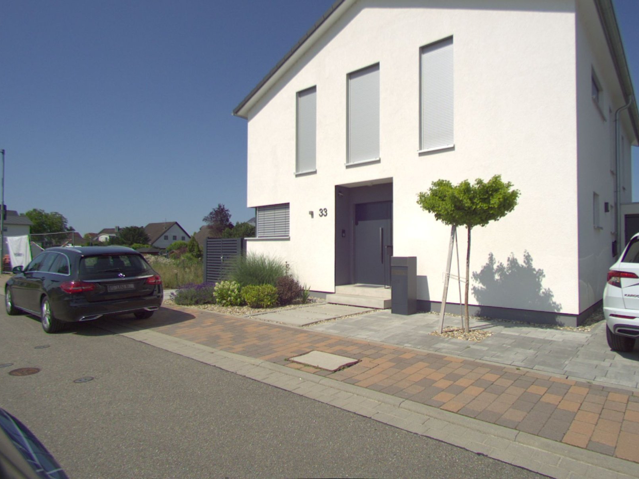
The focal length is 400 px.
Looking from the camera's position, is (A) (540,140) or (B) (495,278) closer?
(A) (540,140)

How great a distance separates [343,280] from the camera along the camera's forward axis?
10262mm

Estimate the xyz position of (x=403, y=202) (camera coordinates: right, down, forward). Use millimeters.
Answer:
(1860, -797, 8741)

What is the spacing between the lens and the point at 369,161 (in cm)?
937

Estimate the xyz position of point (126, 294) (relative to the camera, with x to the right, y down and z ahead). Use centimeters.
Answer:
(-335, 93, 710)

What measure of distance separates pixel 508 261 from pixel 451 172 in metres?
2.06

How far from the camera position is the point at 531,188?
6.90m

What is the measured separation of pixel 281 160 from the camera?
11524mm

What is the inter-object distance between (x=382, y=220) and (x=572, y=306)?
4.59 metres

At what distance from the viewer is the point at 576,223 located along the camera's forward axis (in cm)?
648

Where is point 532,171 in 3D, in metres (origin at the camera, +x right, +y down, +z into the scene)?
(3.81, -1.20, 6.97)

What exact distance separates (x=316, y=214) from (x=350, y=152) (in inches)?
71.4

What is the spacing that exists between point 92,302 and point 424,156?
677 cm

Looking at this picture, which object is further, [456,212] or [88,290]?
[88,290]

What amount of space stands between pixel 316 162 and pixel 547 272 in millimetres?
6089

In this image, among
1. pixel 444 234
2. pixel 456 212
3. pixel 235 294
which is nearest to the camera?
pixel 456 212

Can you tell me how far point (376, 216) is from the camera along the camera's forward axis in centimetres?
1010

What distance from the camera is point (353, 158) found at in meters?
9.89

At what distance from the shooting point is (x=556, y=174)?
6.71 metres

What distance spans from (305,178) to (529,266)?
6024 millimetres

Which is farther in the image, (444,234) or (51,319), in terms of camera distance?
(444,234)

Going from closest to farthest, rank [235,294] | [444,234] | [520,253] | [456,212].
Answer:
[456,212]
[520,253]
[444,234]
[235,294]

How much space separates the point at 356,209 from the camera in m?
10.6
